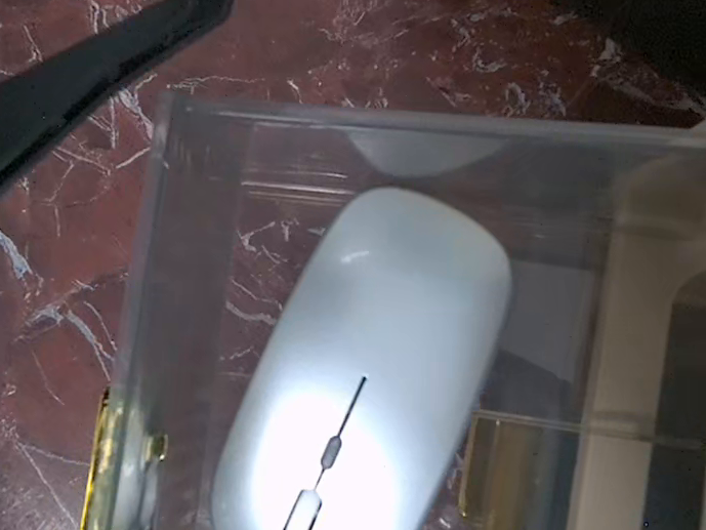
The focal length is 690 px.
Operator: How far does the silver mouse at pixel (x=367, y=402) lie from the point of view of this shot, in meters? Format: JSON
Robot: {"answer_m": 0.186}
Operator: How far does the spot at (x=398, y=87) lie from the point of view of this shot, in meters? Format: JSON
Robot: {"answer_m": 0.389}
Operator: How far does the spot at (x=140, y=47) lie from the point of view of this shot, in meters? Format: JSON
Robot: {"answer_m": 0.128}
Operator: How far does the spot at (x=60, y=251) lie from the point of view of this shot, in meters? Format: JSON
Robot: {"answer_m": 0.378}
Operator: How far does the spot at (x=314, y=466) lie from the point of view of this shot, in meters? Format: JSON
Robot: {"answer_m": 0.185}
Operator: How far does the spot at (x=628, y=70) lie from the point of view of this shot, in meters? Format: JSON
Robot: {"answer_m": 0.390}
